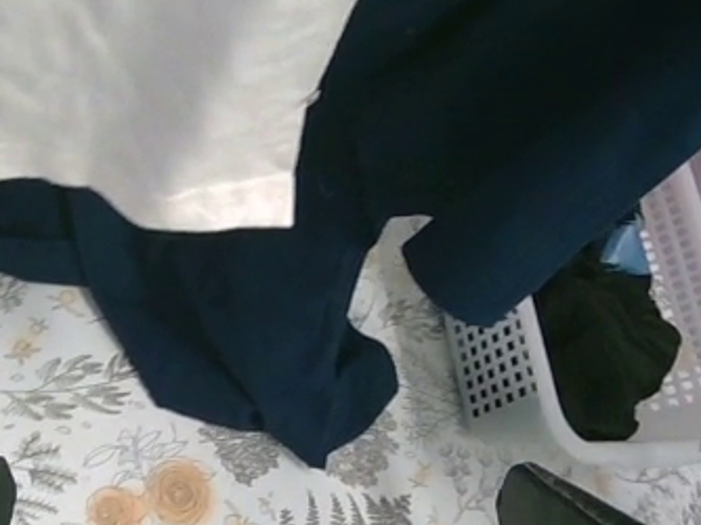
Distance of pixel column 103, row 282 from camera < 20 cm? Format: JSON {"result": false}
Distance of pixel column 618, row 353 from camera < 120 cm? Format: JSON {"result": true}
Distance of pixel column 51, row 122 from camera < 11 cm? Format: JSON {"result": false}
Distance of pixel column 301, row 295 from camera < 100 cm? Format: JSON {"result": true}
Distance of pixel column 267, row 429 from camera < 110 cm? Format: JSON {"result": true}
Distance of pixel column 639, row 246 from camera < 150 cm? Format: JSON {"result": true}
